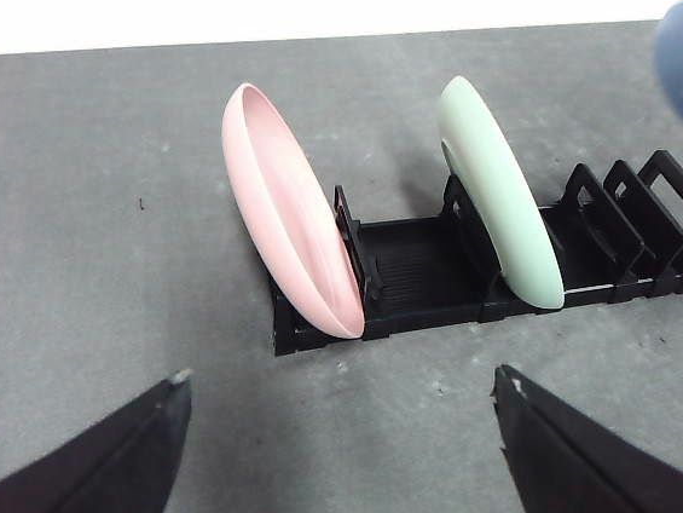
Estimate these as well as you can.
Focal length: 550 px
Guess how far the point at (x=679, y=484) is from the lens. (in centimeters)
7.6 centimeters
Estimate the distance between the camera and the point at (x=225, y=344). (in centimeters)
44.4 centimeters
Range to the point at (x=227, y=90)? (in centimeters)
66.1 centimeters
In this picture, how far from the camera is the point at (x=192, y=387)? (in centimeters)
41.8 centimeters
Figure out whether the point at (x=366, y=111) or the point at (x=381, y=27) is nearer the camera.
the point at (x=366, y=111)
